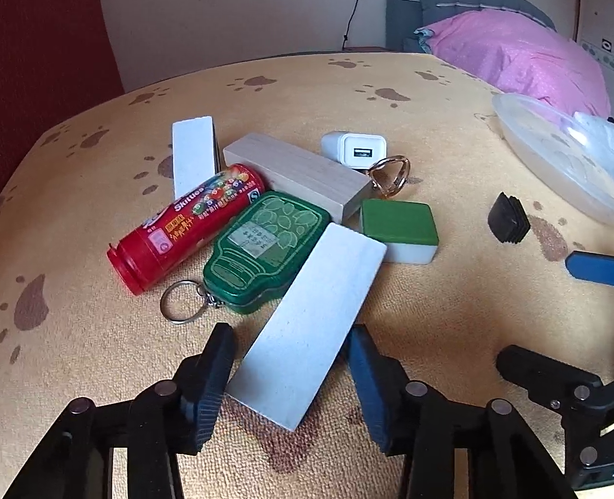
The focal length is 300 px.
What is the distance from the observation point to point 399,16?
1323 millimetres

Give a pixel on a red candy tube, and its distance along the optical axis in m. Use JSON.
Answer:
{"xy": [185, 224], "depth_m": 0.136}

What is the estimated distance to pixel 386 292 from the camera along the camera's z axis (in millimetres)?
141

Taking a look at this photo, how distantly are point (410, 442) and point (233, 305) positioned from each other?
8.9cm

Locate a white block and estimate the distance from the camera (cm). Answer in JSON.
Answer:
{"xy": [308, 326], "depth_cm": 11.4}

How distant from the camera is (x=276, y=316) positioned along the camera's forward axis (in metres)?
0.117

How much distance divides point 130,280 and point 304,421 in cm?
9.8

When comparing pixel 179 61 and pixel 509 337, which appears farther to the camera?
pixel 179 61

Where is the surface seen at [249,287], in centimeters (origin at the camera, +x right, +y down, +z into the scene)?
(-2.4, 1.6, 12.3)

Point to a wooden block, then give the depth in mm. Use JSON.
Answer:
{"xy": [298, 170], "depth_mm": 160}

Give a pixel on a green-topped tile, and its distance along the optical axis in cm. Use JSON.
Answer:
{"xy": [400, 226], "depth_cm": 14.4}

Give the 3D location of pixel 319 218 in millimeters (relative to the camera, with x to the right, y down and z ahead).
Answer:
(6, -15, 147)

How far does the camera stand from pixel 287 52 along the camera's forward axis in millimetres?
1385

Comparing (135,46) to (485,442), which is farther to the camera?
(135,46)

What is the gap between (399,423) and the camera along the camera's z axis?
67mm

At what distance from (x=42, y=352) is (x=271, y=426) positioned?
0.134 m

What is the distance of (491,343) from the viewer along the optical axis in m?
0.120

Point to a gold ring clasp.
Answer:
(388, 173)

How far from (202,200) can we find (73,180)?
0.189 m

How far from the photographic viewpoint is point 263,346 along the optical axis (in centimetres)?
11.0

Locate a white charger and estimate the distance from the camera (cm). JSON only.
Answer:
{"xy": [354, 148], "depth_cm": 16.8}

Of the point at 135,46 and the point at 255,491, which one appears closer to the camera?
the point at 255,491

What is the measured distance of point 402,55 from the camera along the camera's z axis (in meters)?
0.467
